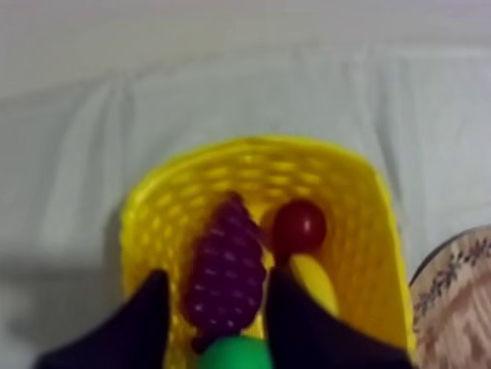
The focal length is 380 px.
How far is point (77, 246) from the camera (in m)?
0.353
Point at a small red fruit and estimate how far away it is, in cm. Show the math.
Position in the image: (300, 226)
Endpoints: (270, 236), (326, 219)
Apparent size = √((326 - 270)² + (236 - 219)²) = 59 px
Real size ≈ 5.0 cm
Distance from the camera = focal length × real size / apparent size = 380 × 5.0 / 59 = 32.2 cm
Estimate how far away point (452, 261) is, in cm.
30.8
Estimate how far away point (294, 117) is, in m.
0.378
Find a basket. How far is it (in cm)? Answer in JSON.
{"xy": [163, 196], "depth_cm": 26.9}
